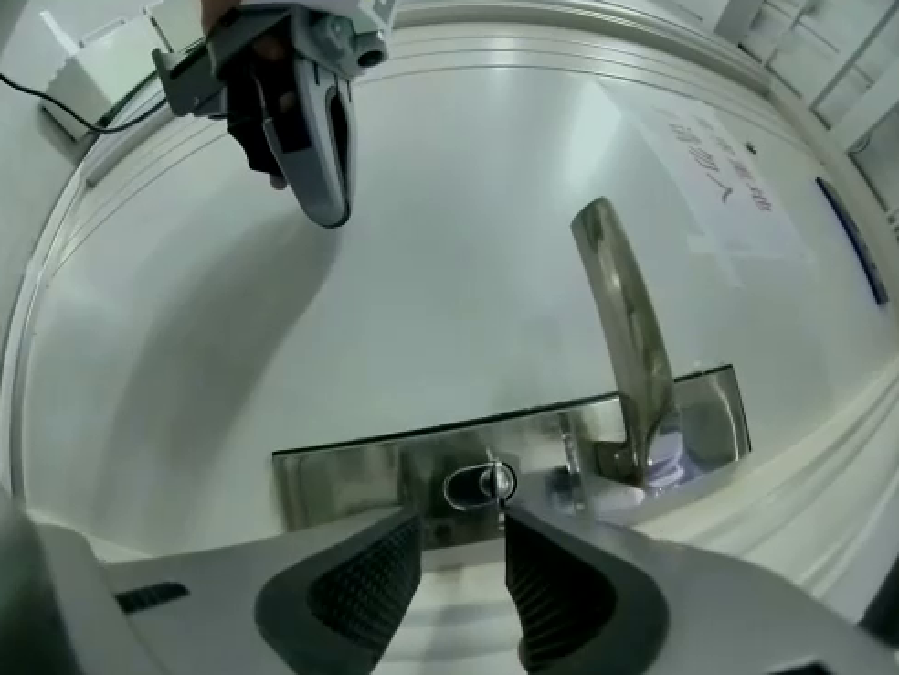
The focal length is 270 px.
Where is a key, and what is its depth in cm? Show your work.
Position in the image: (483, 485)
Opposite edges: (444, 498), (516, 475)
Span in pixels = sqrt((516 - 444)^2 + (498 - 475)^2) = 76 px
Physical span ≈ 4.1 cm
Distance from the camera = focal length * physical span / span in pixels = 270 * 4.1 / 76 = 14.6 cm
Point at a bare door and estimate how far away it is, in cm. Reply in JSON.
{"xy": [220, 339], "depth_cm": 17.3}
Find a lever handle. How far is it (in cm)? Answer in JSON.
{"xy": [620, 332], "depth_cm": 10.6}
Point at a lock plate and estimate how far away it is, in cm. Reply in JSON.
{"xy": [349, 472], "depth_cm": 15.0}
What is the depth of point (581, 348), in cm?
16.9
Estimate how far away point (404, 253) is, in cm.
18.4
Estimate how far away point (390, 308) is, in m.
0.177
